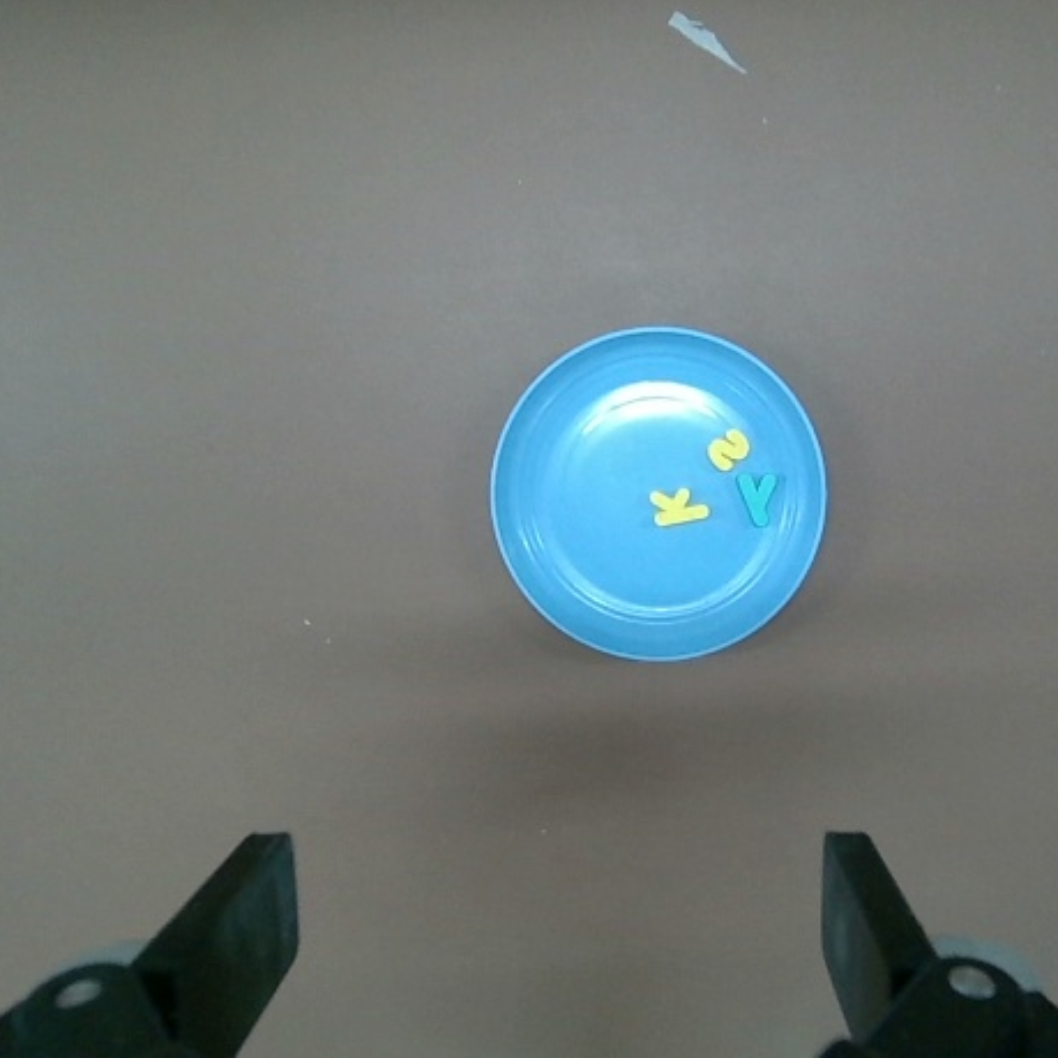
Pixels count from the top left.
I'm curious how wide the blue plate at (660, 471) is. 0.196 m
